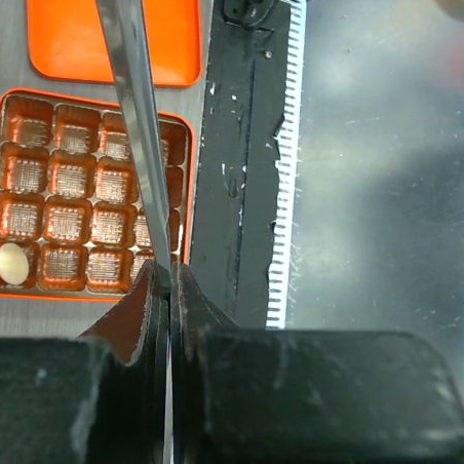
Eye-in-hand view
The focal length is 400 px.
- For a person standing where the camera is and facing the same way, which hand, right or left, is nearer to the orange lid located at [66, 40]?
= left
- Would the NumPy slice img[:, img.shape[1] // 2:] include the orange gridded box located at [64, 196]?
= no
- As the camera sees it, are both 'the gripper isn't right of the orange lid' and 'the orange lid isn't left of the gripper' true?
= no
